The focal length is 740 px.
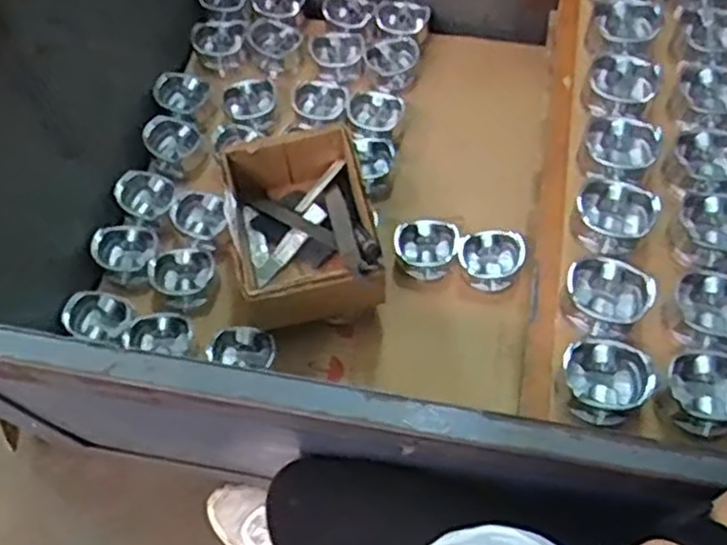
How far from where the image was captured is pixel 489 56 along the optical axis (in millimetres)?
1038

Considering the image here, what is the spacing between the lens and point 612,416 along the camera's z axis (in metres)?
0.626

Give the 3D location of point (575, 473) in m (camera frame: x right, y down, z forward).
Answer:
(0.121, 0.114, 0.417)

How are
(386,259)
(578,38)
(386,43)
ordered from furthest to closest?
(386,43) > (386,259) > (578,38)

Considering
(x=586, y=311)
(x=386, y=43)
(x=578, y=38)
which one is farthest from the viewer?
(x=386, y=43)

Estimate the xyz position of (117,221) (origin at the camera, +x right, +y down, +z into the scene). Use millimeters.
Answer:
(-302, -63, 916)

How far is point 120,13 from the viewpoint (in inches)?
34.88

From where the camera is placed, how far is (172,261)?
88.9cm

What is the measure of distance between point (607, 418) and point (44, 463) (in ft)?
2.768

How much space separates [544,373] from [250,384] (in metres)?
0.352

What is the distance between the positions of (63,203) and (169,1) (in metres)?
0.346

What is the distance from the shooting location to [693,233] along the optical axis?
0.717 m

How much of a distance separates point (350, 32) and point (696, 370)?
2.162ft

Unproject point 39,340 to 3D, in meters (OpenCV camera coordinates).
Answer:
(-0.195, 0.041, 0.452)

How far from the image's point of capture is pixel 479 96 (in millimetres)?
1105

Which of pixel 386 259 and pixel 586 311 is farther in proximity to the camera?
pixel 386 259

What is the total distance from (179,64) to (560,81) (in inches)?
20.64

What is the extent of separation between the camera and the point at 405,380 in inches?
34.18

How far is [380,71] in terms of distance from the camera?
101.0 centimetres

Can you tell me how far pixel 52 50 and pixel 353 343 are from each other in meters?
0.445

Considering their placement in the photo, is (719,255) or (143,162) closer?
(719,255)

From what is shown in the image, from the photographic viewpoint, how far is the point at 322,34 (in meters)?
1.049
